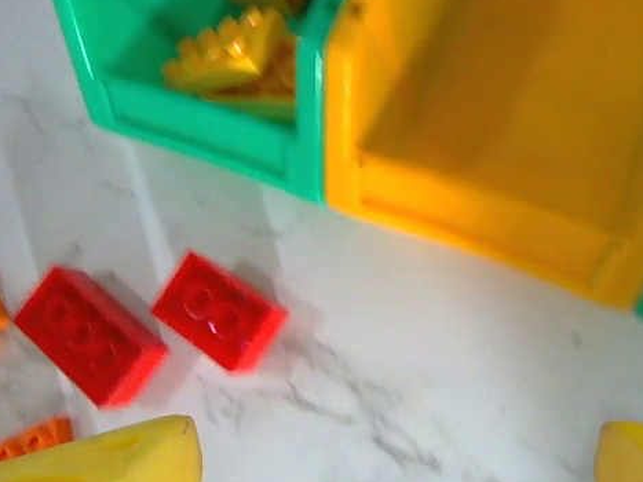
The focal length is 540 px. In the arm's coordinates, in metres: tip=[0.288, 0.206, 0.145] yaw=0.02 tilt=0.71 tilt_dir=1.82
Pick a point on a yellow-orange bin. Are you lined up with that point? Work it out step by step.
Yellow-orange bin: pixel (547, 84)
Spot straight below the gripper: (461, 410)
Gap right in the picture ≈ 0.042 m
Gap up in the picture ≈ 0.138 m
Picture right, in the arm's axes = (cos(yaw), sin(yaw)) = (cos(0.02), sin(0.02)) = (1.000, 0.020)
Picture up, in the arm's axes = (-sin(yaw), cos(yaw)) = (-0.020, 1.000)
Move = gap right · picture right + gap up · picture up = 0.042 · (1.000, 0.020) + 0.138 · (-0.020, 1.000) = (0.039, 0.139) m
New position = tip + move = (0.288, 0.206) + (0.039, 0.139) = (0.327, 0.345) m
Length of the move = √(0.039² + 0.139²) = 0.144 m
Lined up (within 0.02 m)? 0.144 ≥ 0.02, so no
